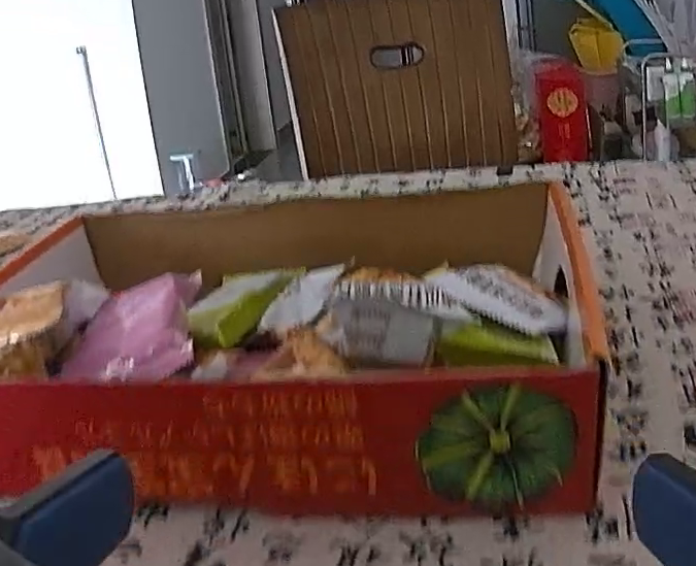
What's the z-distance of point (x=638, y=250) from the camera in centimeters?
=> 51.7 cm
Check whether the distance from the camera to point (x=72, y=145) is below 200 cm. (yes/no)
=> No
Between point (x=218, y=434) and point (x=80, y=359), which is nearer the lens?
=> Point (x=218, y=434)
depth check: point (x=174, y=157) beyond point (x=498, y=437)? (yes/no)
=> Yes
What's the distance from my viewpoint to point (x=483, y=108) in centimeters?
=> 127.0 cm
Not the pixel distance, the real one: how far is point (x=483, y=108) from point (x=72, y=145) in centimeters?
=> 217.5 cm
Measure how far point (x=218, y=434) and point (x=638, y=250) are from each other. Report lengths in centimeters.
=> 35.3 cm
